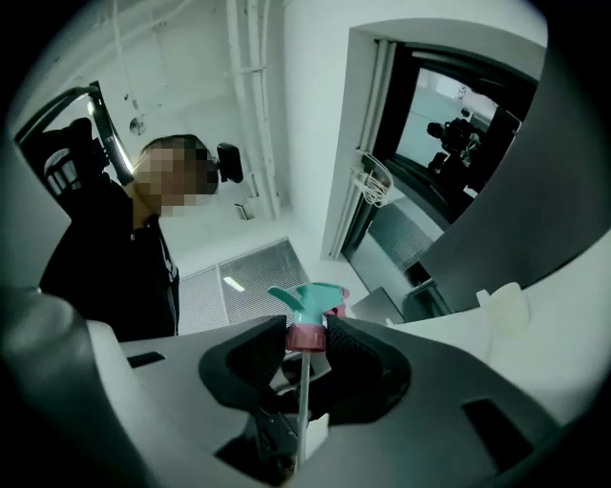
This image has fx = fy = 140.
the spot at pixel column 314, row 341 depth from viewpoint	89 millimeters
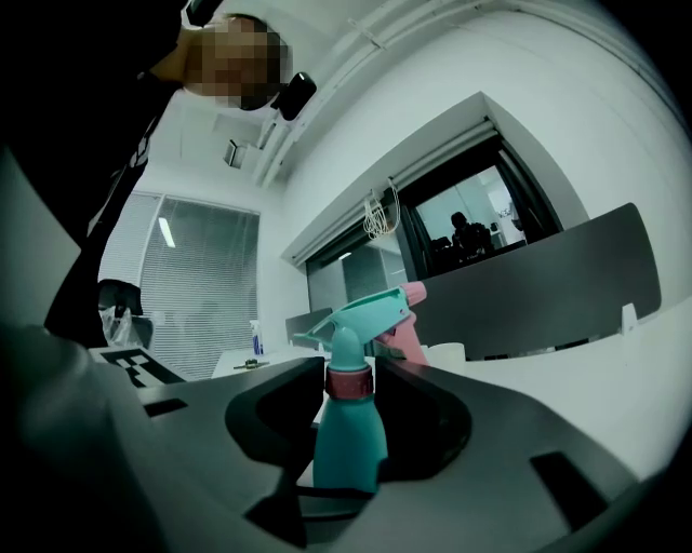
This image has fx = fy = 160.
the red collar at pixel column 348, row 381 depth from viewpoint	92 millimeters
